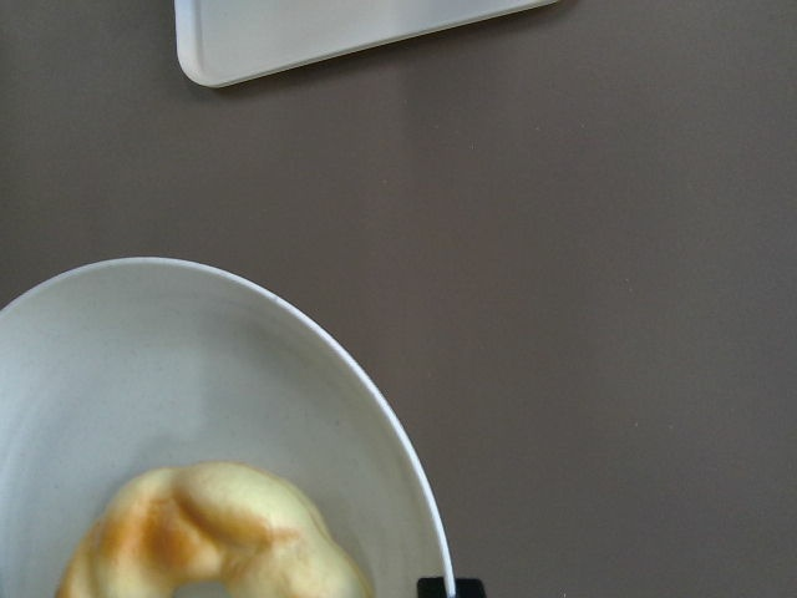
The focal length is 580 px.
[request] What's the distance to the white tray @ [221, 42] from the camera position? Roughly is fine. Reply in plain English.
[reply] The white tray @ [221, 42] appears at a camera distance of 43 centimeters.
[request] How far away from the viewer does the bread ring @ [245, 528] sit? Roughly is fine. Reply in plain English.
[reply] The bread ring @ [245, 528] appears at a camera distance of 16 centimeters.
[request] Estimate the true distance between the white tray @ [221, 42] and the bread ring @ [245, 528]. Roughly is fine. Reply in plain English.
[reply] In the real scene, the white tray @ [221, 42] and the bread ring @ [245, 528] are separated by 38 centimeters, point to point.
